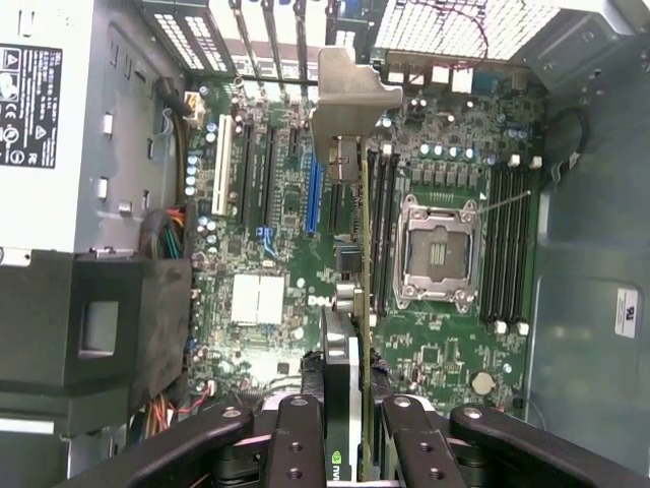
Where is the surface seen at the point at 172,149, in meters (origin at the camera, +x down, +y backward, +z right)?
(-0.084, -0.341, -0.130)

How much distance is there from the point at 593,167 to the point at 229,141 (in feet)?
0.96

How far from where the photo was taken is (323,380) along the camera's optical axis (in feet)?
0.42

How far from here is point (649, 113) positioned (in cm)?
24.6

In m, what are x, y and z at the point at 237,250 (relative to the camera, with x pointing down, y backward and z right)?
(0.002, -0.357, -0.078)

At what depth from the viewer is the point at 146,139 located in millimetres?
292

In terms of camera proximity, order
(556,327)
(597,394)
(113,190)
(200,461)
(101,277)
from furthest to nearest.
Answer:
(556,327) → (597,394) → (113,190) → (101,277) → (200,461)

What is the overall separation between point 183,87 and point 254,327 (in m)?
0.22

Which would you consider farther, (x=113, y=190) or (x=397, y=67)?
(x=397, y=67)

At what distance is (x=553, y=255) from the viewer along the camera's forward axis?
34.2cm

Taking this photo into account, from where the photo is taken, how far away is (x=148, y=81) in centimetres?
28.6

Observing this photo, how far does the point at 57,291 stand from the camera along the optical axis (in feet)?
0.69

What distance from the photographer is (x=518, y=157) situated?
1.139 feet

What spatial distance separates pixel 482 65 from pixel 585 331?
9.03 inches

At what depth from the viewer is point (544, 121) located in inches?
14.35

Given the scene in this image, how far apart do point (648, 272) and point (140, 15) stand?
36.2cm

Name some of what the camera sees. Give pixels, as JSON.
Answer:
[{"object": "gpu", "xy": [348, 254]}]

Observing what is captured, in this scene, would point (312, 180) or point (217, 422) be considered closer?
point (217, 422)
